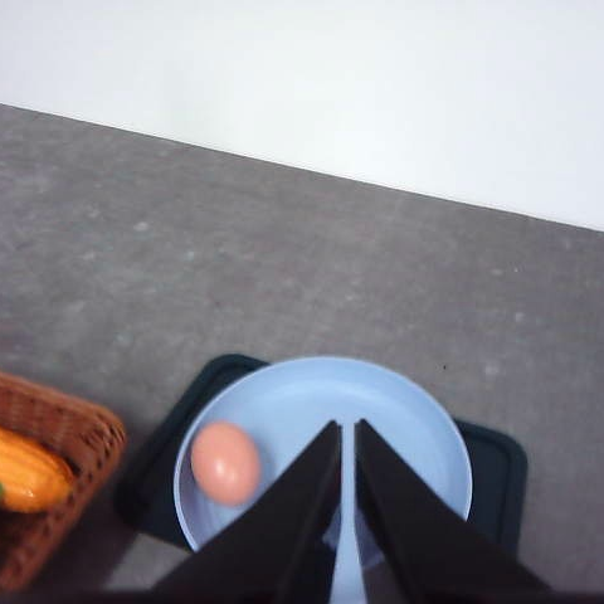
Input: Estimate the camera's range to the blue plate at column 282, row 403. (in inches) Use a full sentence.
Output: The blue plate at column 282, row 403 has a depth from the camera of 17.4 inches.
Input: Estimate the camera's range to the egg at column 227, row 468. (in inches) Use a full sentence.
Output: The egg at column 227, row 468 has a depth from the camera of 14.4 inches.
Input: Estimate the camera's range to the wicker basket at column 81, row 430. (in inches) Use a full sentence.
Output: The wicker basket at column 81, row 430 has a depth from the camera of 14.6 inches.
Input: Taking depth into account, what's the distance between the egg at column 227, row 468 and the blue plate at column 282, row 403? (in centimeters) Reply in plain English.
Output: Straight-line distance, the egg at column 227, row 468 to the blue plate at column 282, row 403: 8.4 centimeters.
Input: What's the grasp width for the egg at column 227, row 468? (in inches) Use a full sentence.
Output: In reality, the egg at column 227, row 468 is 1.8 inches wide.
